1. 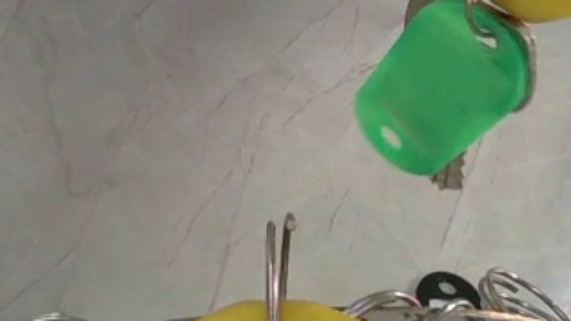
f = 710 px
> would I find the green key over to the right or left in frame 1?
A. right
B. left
A. right
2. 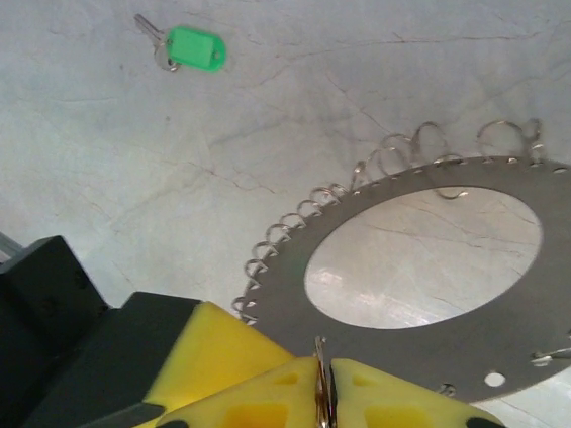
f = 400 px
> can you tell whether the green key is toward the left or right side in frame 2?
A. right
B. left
B. left
